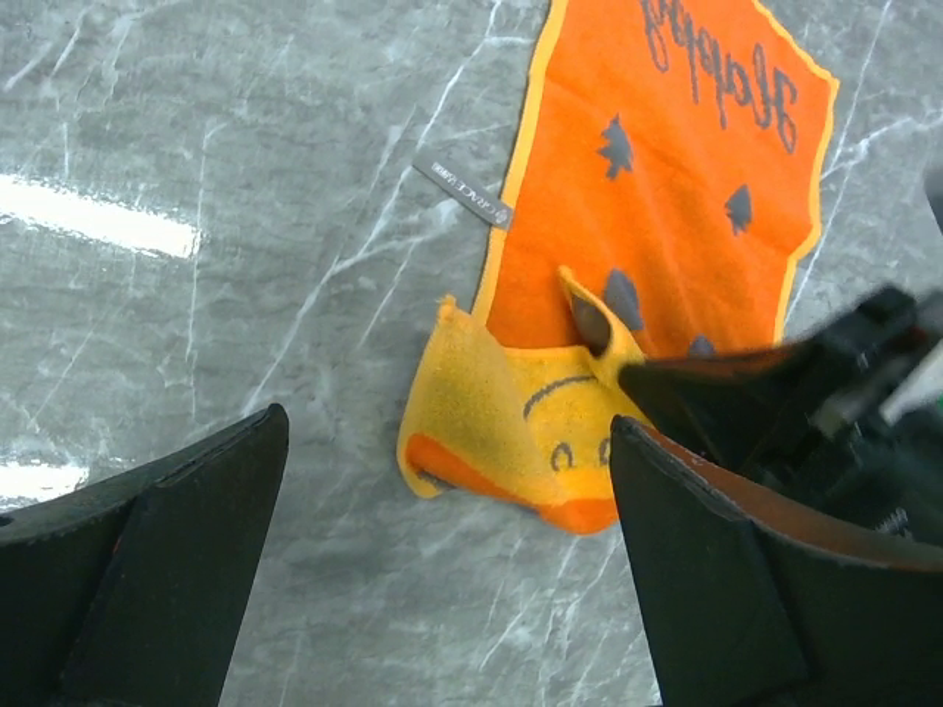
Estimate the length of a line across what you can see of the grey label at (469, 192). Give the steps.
True size ~ 5.7 cm
Edges: (419, 155), (508, 222)
Apparent size = sqrt((508 - 419)**2 + (222 - 155)**2) = 111 px
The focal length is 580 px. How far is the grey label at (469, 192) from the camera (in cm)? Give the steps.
Distance from the camera = focal length * true size / apparent size = 580 * 5.7 / 111 = 29.8 cm
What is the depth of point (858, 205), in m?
0.459
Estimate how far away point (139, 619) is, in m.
0.085
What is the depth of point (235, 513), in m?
0.118
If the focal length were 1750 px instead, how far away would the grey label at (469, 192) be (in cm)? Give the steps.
Distance from the camera = focal length * true size / apparent size = 1750 * 5.7 / 111 = 89.9 cm
